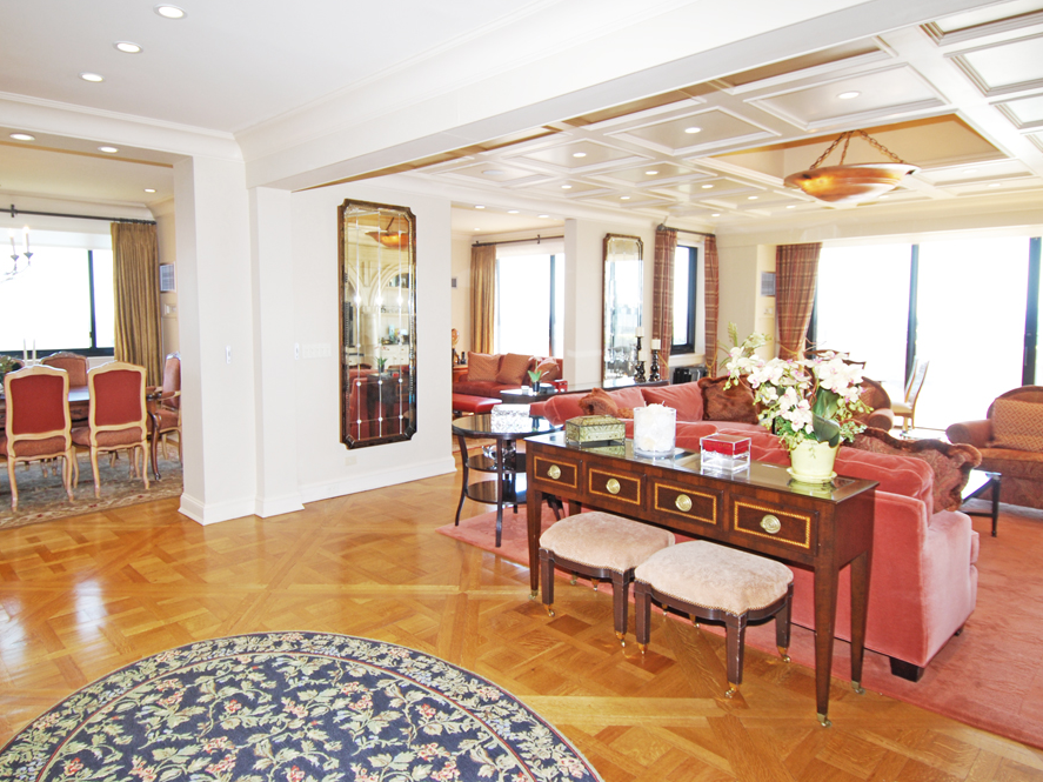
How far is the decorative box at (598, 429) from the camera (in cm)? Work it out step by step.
Edge pixels: (564, 430), (625, 430)
True span ~ 29.9 cm
Span in pixels = 625 - 564 = 61 px
Focal length ~ 660 px
Depth = focal length * true span / span in pixels = 660 * 29.9 / 61 = 323.5 cm
